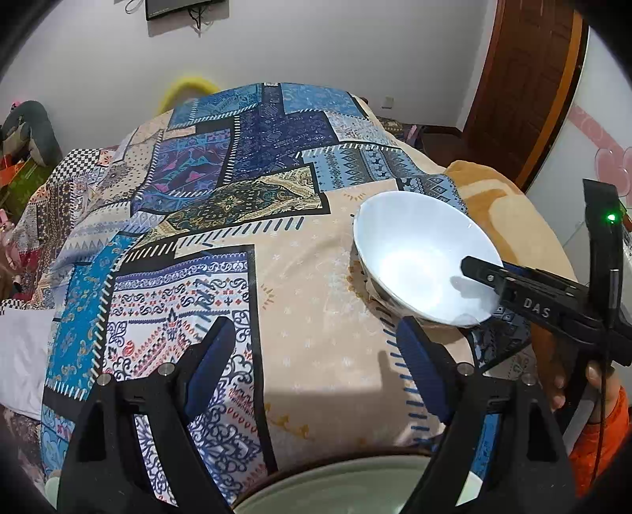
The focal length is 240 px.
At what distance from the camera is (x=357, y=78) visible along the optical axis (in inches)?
47.96

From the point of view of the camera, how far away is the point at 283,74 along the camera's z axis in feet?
3.514

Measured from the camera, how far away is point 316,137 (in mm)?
397

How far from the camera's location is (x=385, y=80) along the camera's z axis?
1270mm

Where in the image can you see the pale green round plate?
(348, 490)

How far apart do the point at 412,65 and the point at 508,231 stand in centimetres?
165.5

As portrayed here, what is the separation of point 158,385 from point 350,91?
1.667 metres

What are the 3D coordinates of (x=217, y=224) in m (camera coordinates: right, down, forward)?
(-0.104, -0.032, 0.236)

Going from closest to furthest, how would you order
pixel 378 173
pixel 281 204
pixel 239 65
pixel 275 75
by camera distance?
1. pixel 281 204
2. pixel 378 173
3. pixel 239 65
4. pixel 275 75

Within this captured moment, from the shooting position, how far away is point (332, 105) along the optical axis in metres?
0.498

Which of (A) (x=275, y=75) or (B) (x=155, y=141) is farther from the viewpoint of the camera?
(A) (x=275, y=75)

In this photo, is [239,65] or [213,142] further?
[239,65]

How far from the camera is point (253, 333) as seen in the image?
0.575ft

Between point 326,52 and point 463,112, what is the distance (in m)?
1.390

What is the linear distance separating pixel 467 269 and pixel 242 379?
0.667 ft

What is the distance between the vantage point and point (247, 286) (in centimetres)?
19.6

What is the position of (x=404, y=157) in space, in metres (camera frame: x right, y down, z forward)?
(0.156, -0.174, 0.388)

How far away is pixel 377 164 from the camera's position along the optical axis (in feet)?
1.210
